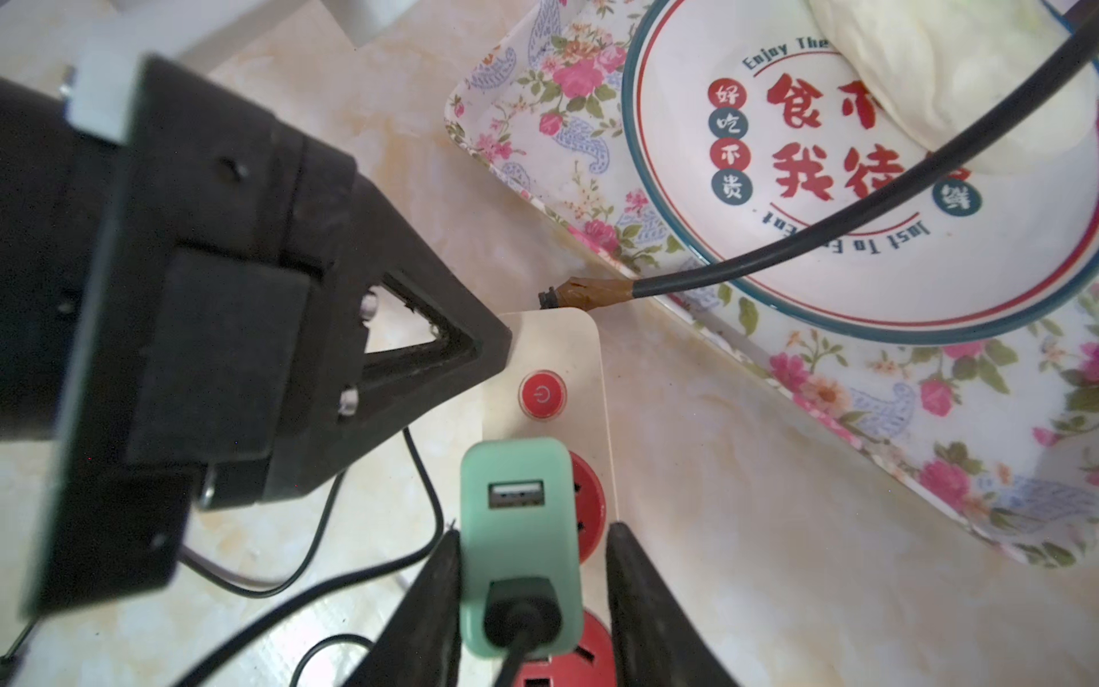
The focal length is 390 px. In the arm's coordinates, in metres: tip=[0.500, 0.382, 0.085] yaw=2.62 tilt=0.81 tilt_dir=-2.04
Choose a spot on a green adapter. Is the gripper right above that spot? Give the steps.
Green adapter: pixel (520, 535)
Where the gripper would land: (537, 550)
Offset right in the picture ≈ -0.003 m
Offset up in the picture ≈ 0.004 m
Picture right, in the arm's axes = (cos(yaw), sin(yaw)) = (cos(2.62), sin(2.62)) = (-0.867, 0.498)
Picture up, in the arm's axes = (-sin(yaw), cos(yaw)) = (-0.498, -0.867)
Move = offset right * picture right + offset up * picture up = -0.003 * (-0.867, 0.498) + 0.004 * (-0.498, -0.867) = (0.001, -0.005) m
Target = tip + move = (0.500, 0.382) + (0.001, -0.005) = (0.501, 0.377) m
Length of the move = sqrt(0.001^2 + (-0.005)^2) = 0.005 m
Lined up (within 0.02 m)? 0.005 < 0.02, so yes
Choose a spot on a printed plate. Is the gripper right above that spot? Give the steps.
Printed plate: pixel (862, 178)
Where the gripper would land: (537, 550)
Offset right in the picture ≈ 0.150 m
Offset up in the picture ≈ 0.140 m
Picture right, in the arm's axes = (cos(yaw), sin(yaw)) = (cos(2.62), sin(2.62)) = (-0.867, 0.498)
Picture up, in the arm's axes = (-sin(yaw), cos(yaw)) = (-0.498, -0.867)
Move = offset right * picture right + offset up * picture up = 0.150 * (-0.867, 0.498) + 0.140 * (-0.498, -0.867) = (-0.200, -0.047) m
Target = tip + move = (0.500, 0.382) + (-0.200, -0.047) = (0.300, 0.335) m
Length of the move = sqrt((-0.200)^2 + (-0.047)^2) = 0.205 m
Lined up (within 0.02 m)? 0.205 >= 0.02, so no
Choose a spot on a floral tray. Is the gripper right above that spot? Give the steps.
Floral tray: pixel (535, 118)
Where the gripper would land: (537, 550)
Offset right in the picture ≈ -0.005 m
Offset up in the picture ≈ 0.185 m
Picture right, in the arm's axes = (cos(yaw), sin(yaw)) = (cos(2.62), sin(2.62)) = (-0.867, 0.498)
Picture up, in the arm's axes = (-sin(yaw), cos(yaw)) = (-0.498, -0.867)
Move = offset right * picture right + offset up * picture up = -0.005 * (-0.867, 0.498) + 0.185 * (-0.498, -0.867) = (-0.088, -0.163) m
Target = tip + move = (0.500, 0.382) + (-0.088, -0.163) = (0.412, 0.219) m
Length of the move = sqrt((-0.088)^2 + (-0.163)^2) = 0.185 m
Lined up (within 0.02 m)? 0.185 >= 0.02, so no
